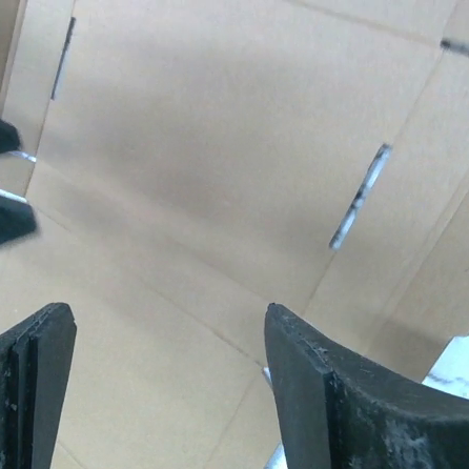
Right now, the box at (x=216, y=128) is 12.1cm from the gripper tips.
